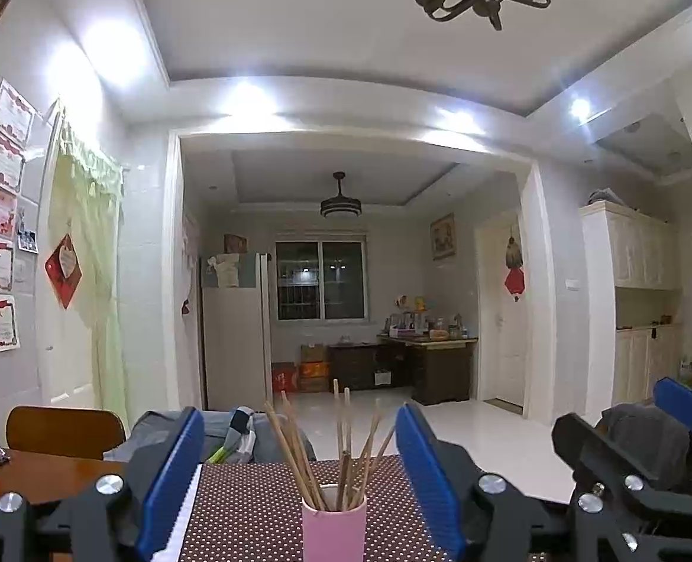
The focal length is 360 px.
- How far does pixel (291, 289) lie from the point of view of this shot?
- about 483.2 centimeters
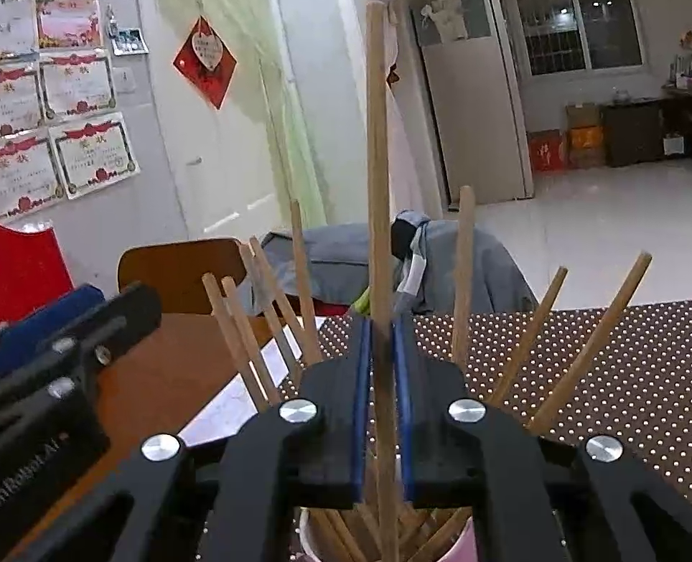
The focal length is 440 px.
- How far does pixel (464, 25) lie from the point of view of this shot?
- about 286.1 centimeters
